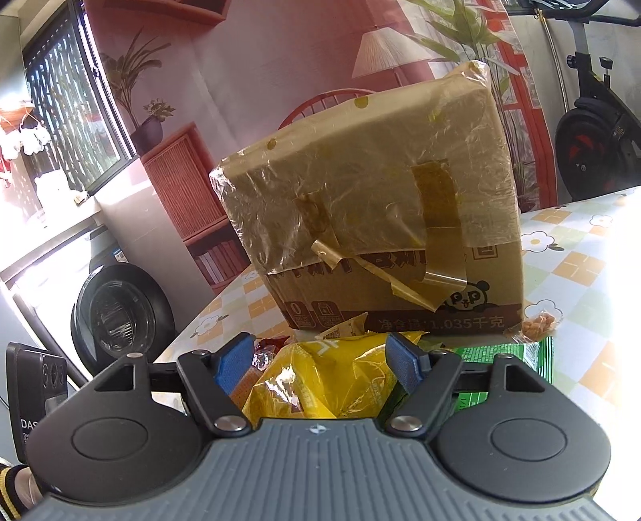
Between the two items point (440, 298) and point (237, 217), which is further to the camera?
point (237, 217)

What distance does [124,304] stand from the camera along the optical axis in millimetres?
1156

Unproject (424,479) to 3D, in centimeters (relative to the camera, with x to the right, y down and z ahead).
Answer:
(1.9, 3.7, 4.0)

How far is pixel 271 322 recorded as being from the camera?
46.1 centimetres

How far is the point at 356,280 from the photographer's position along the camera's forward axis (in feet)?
0.98

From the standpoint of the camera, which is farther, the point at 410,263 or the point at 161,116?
the point at 161,116

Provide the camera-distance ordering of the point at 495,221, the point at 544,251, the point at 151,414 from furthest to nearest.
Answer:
the point at 544,251 > the point at 495,221 > the point at 151,414

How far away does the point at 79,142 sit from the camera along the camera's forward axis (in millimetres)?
1244

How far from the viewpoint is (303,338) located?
0.39 m

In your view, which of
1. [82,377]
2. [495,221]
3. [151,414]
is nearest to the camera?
[151,414]

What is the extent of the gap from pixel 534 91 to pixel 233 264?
116.6 cm

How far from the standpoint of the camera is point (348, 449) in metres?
0.05

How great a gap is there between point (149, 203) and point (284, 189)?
3.765 feet

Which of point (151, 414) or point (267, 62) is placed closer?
point (151, 414)

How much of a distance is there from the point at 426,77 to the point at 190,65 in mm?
666

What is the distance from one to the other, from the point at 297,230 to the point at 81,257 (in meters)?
1.16

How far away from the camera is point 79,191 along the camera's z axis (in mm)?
1184

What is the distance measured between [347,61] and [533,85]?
2.142ft

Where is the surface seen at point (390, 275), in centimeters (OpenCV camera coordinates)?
(6.6, 1.1, 26.9)

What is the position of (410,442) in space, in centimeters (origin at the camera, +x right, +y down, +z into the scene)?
(1.9, 3.6, 5.1)

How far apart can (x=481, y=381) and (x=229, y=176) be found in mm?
296

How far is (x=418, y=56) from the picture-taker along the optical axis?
0.66 metres

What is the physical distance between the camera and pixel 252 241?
342 mm
